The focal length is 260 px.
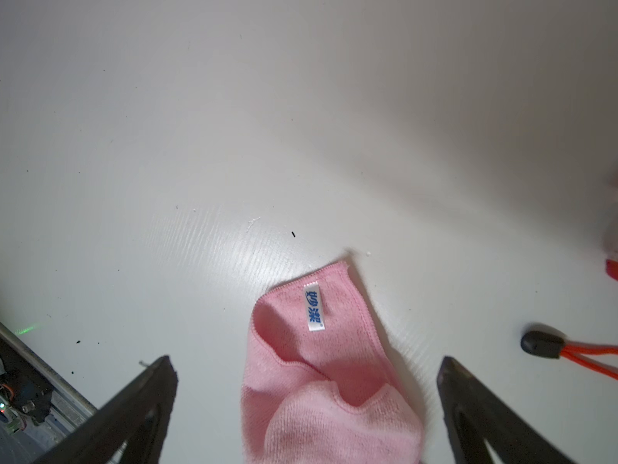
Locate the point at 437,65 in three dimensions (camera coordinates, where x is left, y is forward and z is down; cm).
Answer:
(-7.0, 14.4, -8.5)

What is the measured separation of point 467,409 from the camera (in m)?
0.077

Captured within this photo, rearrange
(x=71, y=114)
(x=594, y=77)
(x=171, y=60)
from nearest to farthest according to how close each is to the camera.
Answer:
(x=594, y=77) → (x=171, y=60) → (x=71, y=114)

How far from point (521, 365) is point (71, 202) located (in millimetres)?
374

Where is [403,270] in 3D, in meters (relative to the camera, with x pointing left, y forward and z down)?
(-0.061, 0.171, 0.023)

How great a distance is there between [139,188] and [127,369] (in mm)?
180

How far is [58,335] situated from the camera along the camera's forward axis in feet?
0.938

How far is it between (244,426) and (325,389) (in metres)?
0.082

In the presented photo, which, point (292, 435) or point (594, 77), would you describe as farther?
point (292, 435)

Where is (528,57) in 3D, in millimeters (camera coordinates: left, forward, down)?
(-111, 135, -83)

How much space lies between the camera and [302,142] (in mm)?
170

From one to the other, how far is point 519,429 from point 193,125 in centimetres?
21.7

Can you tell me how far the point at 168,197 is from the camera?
0.205m

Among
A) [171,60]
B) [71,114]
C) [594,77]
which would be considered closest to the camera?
[594,77]

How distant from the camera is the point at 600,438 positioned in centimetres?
16.3

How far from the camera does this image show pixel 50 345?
0.972 ft

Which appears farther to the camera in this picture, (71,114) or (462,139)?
(71,114)

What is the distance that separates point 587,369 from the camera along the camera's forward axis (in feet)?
0.515

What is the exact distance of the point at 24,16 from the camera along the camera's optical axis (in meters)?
0.205

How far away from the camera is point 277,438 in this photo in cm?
17.9

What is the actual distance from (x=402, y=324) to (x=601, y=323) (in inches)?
4.08

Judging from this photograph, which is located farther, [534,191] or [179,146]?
[179,146]

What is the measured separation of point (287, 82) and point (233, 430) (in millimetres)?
276
